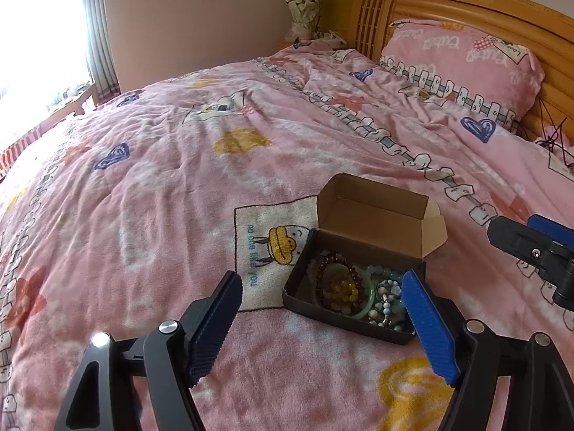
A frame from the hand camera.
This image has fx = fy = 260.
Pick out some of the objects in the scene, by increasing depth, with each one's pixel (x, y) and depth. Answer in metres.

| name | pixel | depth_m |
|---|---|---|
| white blue bead bracelet | [388, 310] | 0.273 |
| open cardboard box | [368, 222] | 0.367 |
| pink pillow | [500, 80] | 0.601 |

